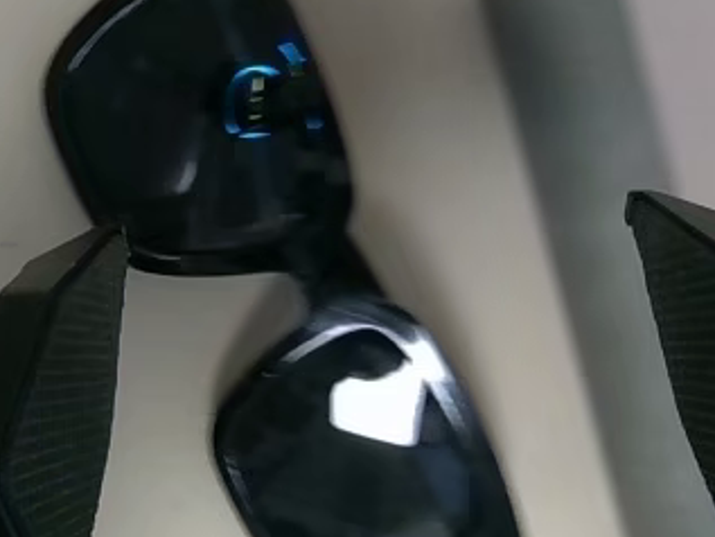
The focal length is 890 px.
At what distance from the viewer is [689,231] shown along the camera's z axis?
10.9cm

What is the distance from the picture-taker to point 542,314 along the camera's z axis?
20.5 centimetres

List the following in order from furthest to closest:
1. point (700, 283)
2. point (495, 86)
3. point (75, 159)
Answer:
1. point (495, 86)
2. point (75, 159)
3. point (700, 283)

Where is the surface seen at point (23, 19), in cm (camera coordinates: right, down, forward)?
(-6.4, -4.8, 16.4)

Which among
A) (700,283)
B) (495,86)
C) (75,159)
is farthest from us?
(495,86)

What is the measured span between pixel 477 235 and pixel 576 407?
4.7cm

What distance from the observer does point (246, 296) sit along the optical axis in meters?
0.181

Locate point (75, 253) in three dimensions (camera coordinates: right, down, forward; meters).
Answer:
(-0.036, -0.002, 0.112)

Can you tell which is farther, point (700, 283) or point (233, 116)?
point (233, 116)

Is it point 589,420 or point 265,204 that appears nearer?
point 265,204

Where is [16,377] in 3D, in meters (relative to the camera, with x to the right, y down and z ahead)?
(-0.034, 0.011, 0.088)

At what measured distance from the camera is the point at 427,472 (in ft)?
0.629

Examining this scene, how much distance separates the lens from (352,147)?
18.7 centimetres

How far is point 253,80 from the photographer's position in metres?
0.169

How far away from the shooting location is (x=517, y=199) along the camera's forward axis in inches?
7.91

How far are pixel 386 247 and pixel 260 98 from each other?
43 mm

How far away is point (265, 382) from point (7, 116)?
0.072 metres

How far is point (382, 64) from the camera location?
18.8 cm

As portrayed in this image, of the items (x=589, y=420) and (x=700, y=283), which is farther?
(x=589, y=420)

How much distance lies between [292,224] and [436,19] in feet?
0.187

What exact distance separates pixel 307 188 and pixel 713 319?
9.2 centimetres

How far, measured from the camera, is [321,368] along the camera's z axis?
0.597 feet
